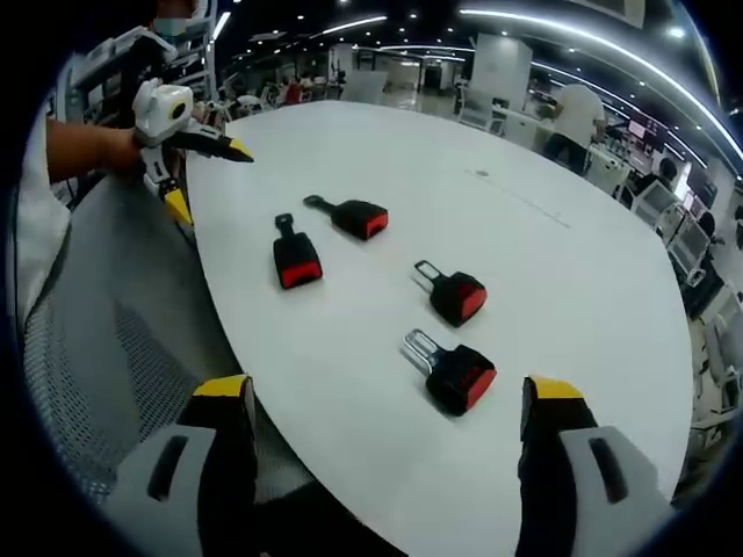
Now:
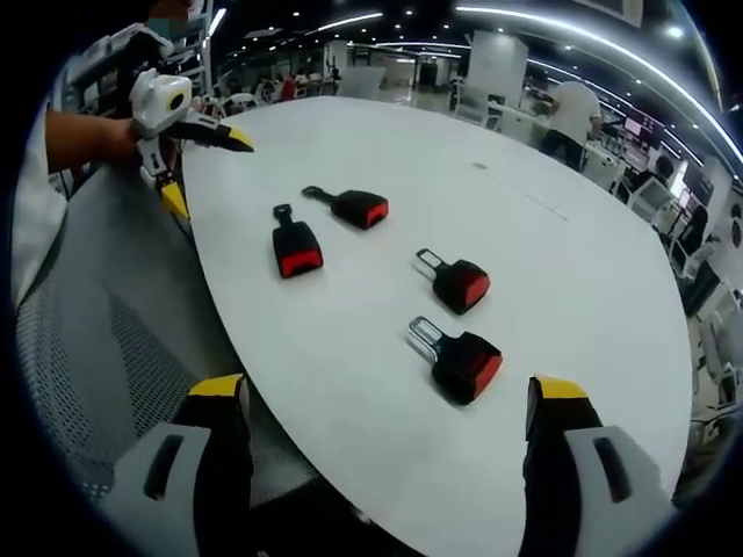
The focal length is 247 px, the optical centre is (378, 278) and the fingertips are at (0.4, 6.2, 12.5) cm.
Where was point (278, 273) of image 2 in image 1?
[278, 284]
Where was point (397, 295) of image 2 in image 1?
[395, 307]
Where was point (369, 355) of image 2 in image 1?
[366, 366]
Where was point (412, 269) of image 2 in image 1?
[411, 281]
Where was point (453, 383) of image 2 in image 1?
[447, 395]
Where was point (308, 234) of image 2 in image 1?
[308, 246]
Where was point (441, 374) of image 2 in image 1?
[435, 386]
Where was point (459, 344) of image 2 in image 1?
[453, 357]
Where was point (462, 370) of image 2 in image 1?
[455, 383]
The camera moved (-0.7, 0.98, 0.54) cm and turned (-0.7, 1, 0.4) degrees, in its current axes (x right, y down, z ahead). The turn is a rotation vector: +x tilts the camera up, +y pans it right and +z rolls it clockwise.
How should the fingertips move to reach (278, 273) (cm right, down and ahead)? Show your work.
Match in image 1: (278, 284)
Lens distortion: small
Without the rotation = (278, 284) rotated by (0.7, -1, -0.4) degrees = (273, 282)
Shift in y = 282 − 273 = 9 px, too small to triangulate
Depth ≈ 28.5 cm
Right of the camera ≈ -12.3 cm
Down from the camera ≈ -0.6 cm
From the fingertips = (right, down, depth) − fingertips = (-12.3, -0.6, 28.5) − (0.4, 6.2, 12.5) = (-12.7, -6.8, 16.0) cm
Between the fingers? no
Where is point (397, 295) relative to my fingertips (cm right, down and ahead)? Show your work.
Match in image 1: (395, 307)
Lens distortion: small
Without the rotation = (395, 307) rotated by (0.7, -1, -0.4) degrees = (391, 304)
Shift in y = 304 − 295 = 9 px, too small to triangulate
Depth ≈ 27.5 cm
Right of the camera = (x − centre x) × depth / focal length = (397 − 378) × 27.5 / 247 = 2.1 cm
Down from the camera = (y − centre y) × depth / focal length = (295 − 278) × 27.5 / 247 = 1.9 cm
From the fingertips = (right, down, depth) − fingertips = (2.1, 1.9, 27.5) − (0.4, 6.2, 12.5) = (1.7, -4.3, 15.0) cm
Between the fingers? no
